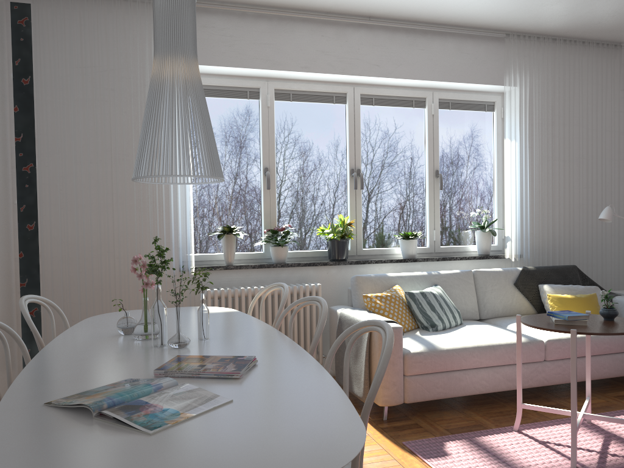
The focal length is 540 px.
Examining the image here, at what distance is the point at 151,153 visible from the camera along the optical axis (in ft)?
5.92

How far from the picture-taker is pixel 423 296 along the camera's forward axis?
391 cm

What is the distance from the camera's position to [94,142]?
378 cm

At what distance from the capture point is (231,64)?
4117mm

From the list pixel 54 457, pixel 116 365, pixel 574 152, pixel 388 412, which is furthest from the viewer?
pixel 574 152

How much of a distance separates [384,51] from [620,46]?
94.8 inches

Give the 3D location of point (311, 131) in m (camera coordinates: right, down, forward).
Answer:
(-0.01, -0.95, 4.58)

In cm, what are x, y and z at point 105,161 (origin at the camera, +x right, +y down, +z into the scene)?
(-146, -58, 382)

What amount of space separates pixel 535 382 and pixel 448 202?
1.90 meters

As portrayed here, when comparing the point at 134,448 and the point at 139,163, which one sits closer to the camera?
the point at 134,448

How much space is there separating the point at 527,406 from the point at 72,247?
3.11 metres

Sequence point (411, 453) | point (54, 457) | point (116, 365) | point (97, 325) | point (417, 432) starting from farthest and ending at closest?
point (417, 432)
point (411, 453)
point (97, 325)
point (116, 365)
point (54, 457)

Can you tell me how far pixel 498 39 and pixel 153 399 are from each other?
4.58 m

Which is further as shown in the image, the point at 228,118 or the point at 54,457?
the point at 228,118

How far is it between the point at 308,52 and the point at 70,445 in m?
3.75

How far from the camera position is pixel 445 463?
8.95ft

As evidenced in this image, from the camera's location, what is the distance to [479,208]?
5.07 meters

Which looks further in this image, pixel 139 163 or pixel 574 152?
pixel 574 152

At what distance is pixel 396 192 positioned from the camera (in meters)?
4.82

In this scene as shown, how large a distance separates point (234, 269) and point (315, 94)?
1.64m

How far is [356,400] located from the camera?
377 cm

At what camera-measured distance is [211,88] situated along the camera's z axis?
4.31 meters

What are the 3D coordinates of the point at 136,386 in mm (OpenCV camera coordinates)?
(-463, 378, 1428)
